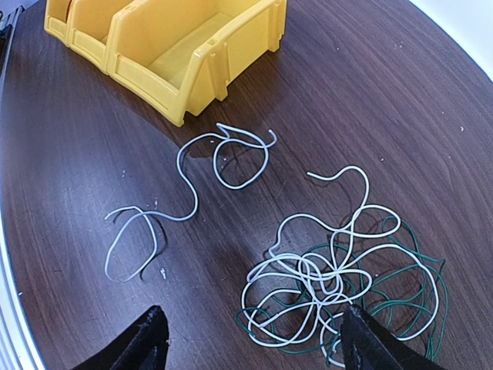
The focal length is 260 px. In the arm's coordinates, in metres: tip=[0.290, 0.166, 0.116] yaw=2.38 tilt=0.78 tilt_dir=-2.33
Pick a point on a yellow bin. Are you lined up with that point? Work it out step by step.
Yellow bin: pixel (177, 52)
Where the gripper would land if lowered straight down: (255, 301)
Offset right in the picture: about -0.086 m
Offset up in the picture: about 0.261 m
Picture right, in the arm's axes = (cos(yaw), sin(yaw)) = (cos(2.38), sin(2.38)) = (-0.724, 0.690)
Picture up, in the arm's axes = (-sin(yaw), cos(yaw)) = (-0.690, -0.724)
Move = offset right * picture right + offset up * picture up = -0.086 * (-0.724, 0.690) + 0.261 * (-0.690, -0.724) = (-0.118, -0.248) m
Target = tip + move = (0.290, 0.166) + (-0.118, -0.248) = (0.172, -0.082) m
Distance to move = sqrt((-0.118)^2 + (-0.248)^2) = 0.275 m
Lined up (within 0.02 m)? 0.275 >= 0.02, so no
